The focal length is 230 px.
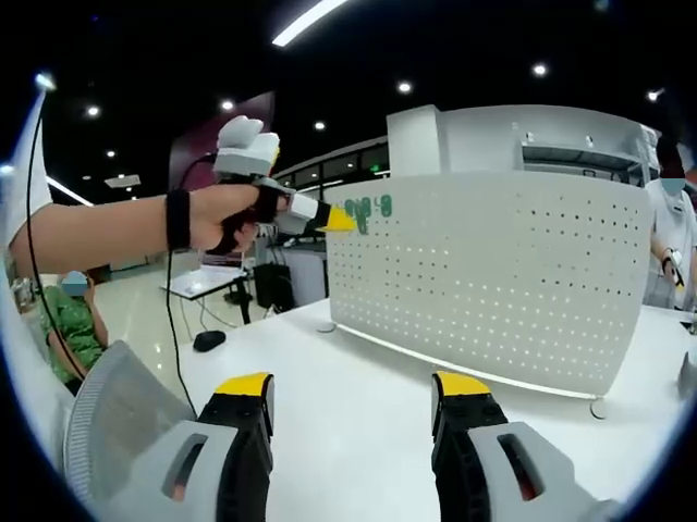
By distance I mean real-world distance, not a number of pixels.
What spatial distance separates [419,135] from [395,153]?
1.365 ft

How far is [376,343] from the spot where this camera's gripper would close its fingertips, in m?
0.423

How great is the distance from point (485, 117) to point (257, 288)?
143.47 inches

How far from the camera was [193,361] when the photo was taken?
41.0 centimetres

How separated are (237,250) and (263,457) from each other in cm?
22.2

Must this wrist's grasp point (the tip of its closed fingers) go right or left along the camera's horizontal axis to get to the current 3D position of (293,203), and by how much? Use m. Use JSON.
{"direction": "left", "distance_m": 0.071}

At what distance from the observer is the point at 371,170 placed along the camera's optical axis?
12.579 ft

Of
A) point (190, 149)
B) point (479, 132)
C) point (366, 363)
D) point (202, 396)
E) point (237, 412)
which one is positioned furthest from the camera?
point (479, 132)

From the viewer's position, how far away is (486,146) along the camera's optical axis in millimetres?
2125

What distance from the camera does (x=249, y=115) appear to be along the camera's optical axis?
596mm

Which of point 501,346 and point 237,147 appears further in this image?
point 501,346

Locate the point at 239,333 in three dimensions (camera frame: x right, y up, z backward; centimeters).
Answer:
(-31.9, -18.3, -57.5)

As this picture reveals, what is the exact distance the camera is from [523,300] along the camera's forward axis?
0.296 meters

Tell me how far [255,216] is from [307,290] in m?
2.469

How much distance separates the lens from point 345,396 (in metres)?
0.351

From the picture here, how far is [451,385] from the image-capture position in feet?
0.285

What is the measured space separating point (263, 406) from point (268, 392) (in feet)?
0.043

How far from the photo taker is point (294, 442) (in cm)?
24.7

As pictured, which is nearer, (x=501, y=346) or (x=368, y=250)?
(x=501, y=346)

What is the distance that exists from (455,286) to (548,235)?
190 mm

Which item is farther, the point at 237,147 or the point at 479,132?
the point at 479,132

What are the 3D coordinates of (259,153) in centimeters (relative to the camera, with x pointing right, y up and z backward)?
(-9.6, 12.0, -20.4)

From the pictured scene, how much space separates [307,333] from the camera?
23.36 inches

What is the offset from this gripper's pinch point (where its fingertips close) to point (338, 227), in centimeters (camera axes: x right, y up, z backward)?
(-2.8, 10.4, -14.4)

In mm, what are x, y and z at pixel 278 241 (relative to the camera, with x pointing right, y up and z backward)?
(-1040, 374, -3105)

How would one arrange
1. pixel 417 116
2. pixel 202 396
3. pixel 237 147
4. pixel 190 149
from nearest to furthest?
1. pixel 237 147
2. pixel 202 396
3. pixel 190 149
4. pixel 417 116

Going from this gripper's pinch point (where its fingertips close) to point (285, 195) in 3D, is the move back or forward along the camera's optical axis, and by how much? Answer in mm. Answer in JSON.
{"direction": "forward", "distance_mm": 95}
